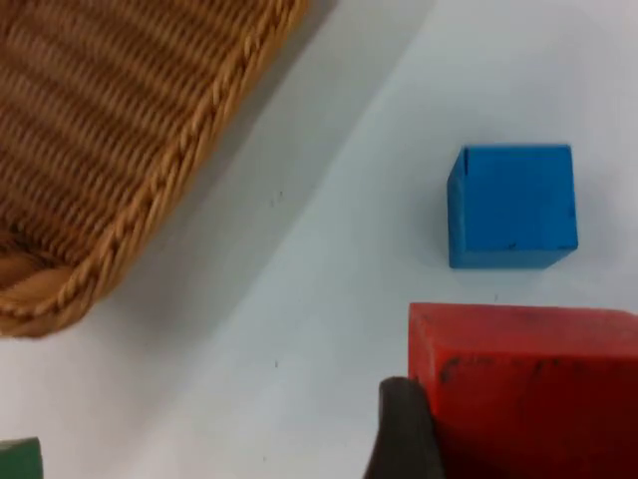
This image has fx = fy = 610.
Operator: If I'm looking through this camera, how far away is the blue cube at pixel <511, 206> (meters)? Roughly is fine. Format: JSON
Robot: {"answer_m": 0.28}
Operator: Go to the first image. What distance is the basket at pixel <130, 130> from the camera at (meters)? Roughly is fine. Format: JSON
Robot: {"answer_m": 0.34}
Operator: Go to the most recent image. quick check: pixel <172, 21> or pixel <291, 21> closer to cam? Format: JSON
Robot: {"answer": "pixel <291, 21>"}
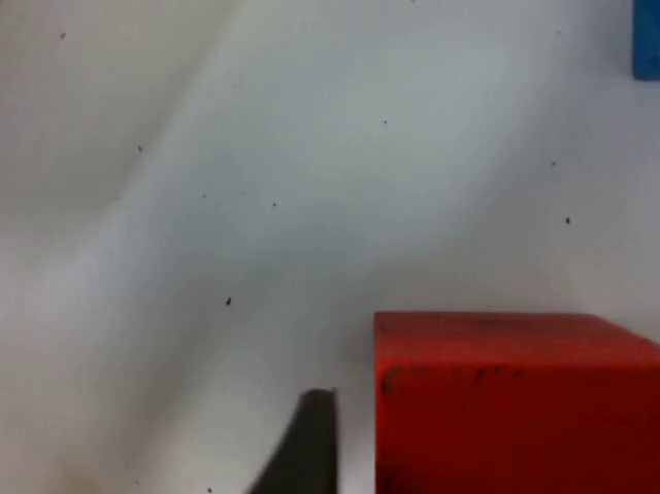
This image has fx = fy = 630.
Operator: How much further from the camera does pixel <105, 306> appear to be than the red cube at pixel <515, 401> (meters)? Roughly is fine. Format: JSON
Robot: {"answer_m": 0.05}
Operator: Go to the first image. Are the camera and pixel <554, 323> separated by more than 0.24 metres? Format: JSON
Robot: {"answer": false}
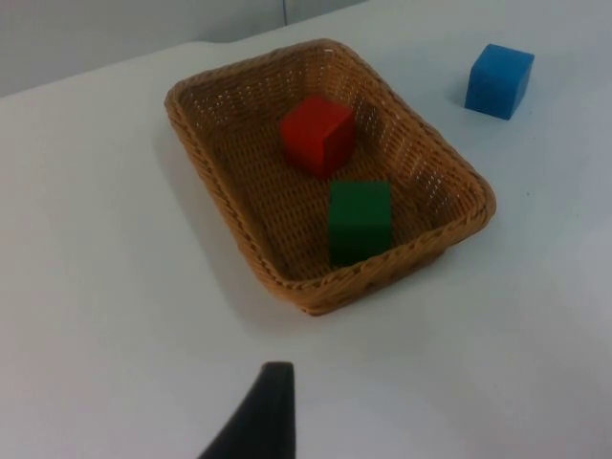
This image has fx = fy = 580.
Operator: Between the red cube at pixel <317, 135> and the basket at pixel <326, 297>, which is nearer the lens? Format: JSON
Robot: {"answer": "basket"}
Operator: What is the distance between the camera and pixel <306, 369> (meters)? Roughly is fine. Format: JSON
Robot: {"answer_m": 0.44}
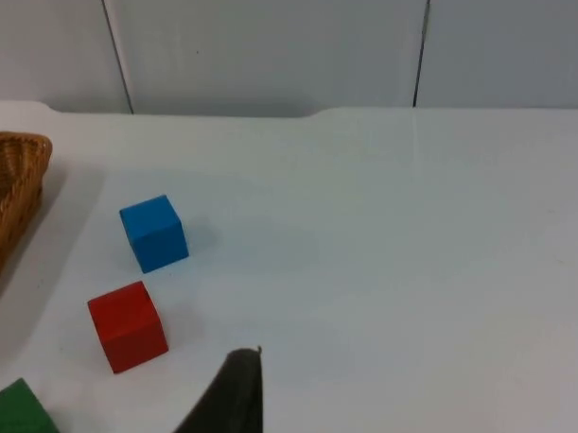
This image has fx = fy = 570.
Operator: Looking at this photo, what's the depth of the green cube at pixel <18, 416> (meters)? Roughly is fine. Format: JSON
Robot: {"answer_m": 0.42}
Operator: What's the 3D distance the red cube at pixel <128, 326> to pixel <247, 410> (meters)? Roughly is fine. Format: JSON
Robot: {"answer_m": 0.41}
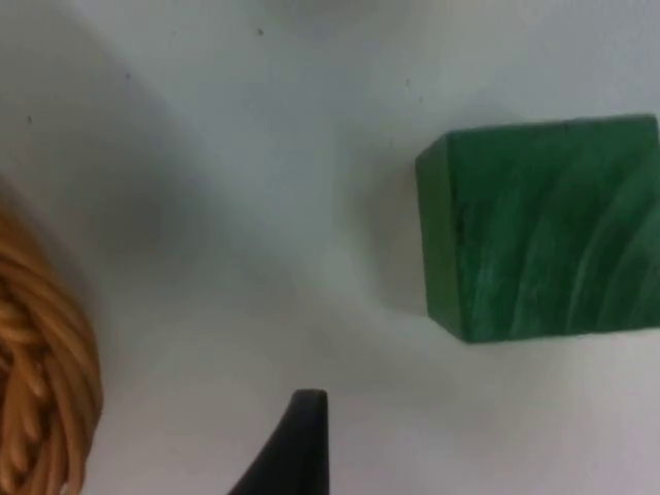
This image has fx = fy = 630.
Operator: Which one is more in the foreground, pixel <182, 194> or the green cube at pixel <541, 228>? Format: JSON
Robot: {"answer": "green cube at pixel <541, 228>"}
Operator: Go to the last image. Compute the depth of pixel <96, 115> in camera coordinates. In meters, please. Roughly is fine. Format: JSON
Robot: {"answer_m": 0.19}
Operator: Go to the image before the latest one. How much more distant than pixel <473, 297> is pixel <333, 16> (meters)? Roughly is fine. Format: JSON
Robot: {"answer_m": 0.17}
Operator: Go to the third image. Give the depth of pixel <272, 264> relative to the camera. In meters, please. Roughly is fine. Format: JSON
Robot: {"answer_m": 0.43}
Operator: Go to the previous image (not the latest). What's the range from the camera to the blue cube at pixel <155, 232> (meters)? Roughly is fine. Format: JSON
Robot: {"answer_m": 0.56}
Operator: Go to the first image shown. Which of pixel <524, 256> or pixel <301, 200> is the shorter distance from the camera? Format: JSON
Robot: {"answer": "pixel <524, 256>"}
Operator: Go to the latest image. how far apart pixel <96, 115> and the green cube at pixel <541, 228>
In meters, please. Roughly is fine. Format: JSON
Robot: {"answer_m": 0.13}
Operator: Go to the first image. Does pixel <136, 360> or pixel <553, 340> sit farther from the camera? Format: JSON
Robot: {"answer": "pixel <136, 360>"}
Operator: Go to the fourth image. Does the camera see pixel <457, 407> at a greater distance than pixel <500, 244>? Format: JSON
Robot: {"answer": false}
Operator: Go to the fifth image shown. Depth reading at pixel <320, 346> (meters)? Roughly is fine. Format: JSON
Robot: {"answer_m": 0.20}
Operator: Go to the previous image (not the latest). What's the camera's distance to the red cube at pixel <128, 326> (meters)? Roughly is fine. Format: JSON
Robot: {"answer_m": 0.48}
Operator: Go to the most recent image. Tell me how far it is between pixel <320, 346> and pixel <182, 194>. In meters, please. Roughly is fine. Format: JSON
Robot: {"answer_m": 0.06}
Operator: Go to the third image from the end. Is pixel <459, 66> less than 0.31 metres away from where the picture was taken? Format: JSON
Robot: {"answer": false}
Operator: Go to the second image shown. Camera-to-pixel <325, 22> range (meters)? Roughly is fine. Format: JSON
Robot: {"answer_m": 0.15}
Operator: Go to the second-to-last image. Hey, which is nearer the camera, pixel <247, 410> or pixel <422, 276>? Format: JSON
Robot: {"answer": "pixel <247, 410>"}
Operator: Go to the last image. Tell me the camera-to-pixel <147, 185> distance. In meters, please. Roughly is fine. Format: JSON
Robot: {"answer_m": 0.19}
